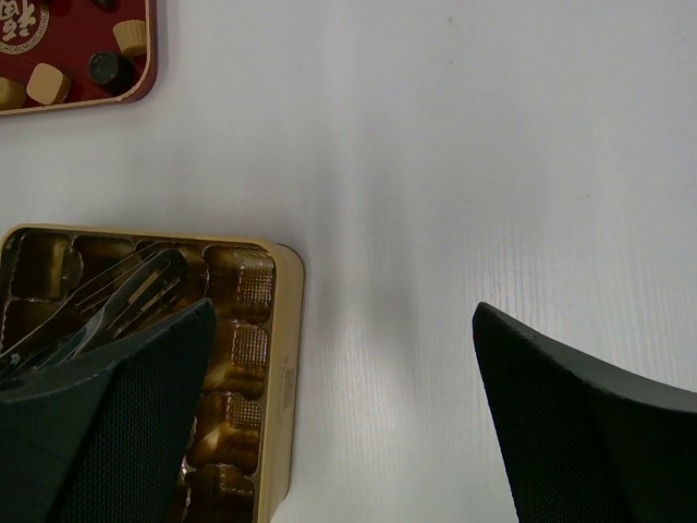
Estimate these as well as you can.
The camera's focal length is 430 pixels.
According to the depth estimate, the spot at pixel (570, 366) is 9 centimetres from the camera.
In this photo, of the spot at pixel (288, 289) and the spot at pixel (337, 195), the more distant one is the spot at pixel (337, 195).
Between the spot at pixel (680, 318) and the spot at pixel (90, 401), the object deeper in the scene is the spot at pixel (680, 318).
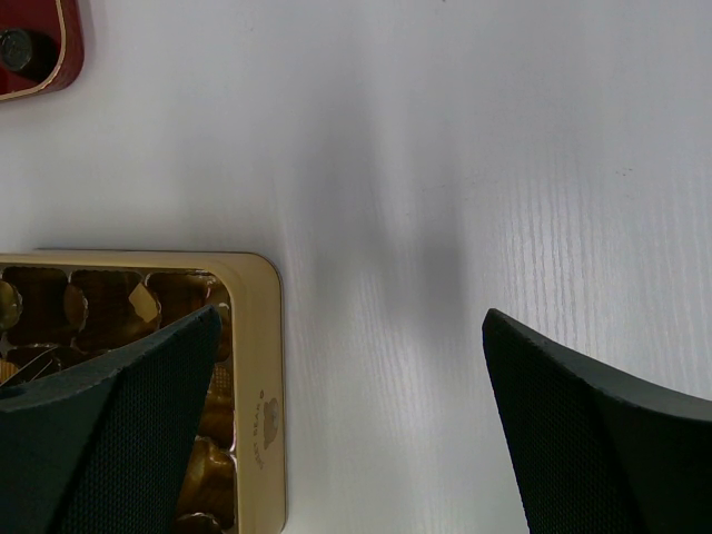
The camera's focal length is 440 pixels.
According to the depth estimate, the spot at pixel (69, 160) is 27 centimetres from the camera.
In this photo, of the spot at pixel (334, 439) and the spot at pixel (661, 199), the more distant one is the spot at pixel (334, 439).
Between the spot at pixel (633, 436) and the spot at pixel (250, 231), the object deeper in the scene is the spot at pixel (250, 231).
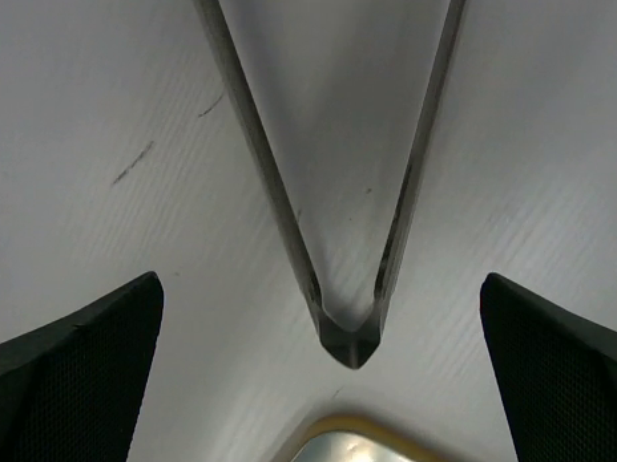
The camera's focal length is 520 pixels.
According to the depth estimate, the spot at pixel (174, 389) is 23 centimetres from the camera.
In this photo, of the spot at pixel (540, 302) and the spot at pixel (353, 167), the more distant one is the spot at pixel (353, 167).
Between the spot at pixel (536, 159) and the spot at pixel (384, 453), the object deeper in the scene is the spot at pixel (384, 453).
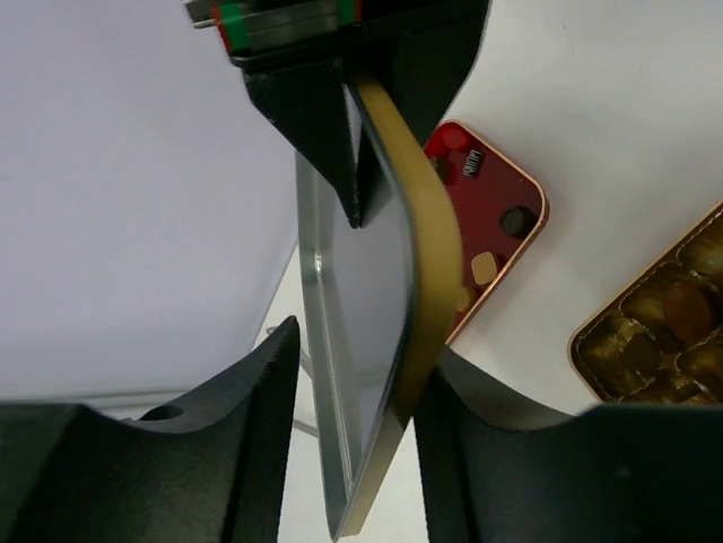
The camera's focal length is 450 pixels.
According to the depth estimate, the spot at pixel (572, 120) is 36 centimetres from the camera.
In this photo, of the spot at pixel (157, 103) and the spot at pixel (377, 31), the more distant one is the spot at pixel (157, 103).
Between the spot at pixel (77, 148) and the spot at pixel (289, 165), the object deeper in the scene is the spot at pixel (289, 165).
